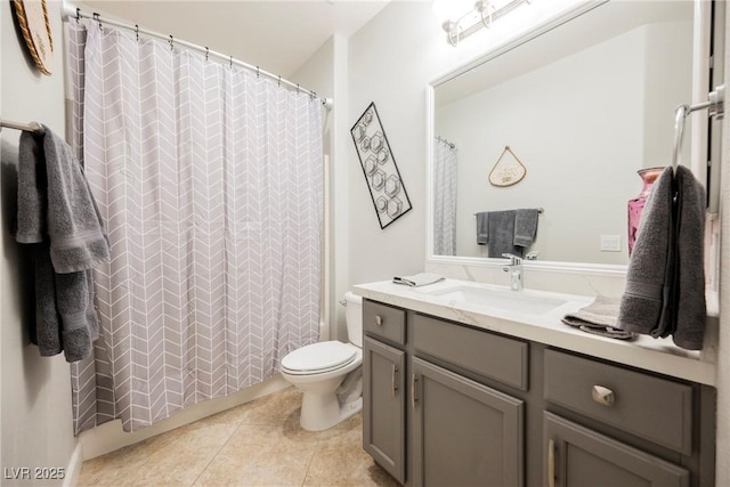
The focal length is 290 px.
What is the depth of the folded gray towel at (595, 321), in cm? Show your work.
Endpoints: (561, 320), (637, 335)
Real span ≈ 19.4 cm
Span in pixels = √((637 − 561)² + (335 − 320)²) = 77 px
Depth = focal length × real span / span in pixels = 290 × 19.4 / 77 = 73.1 cm
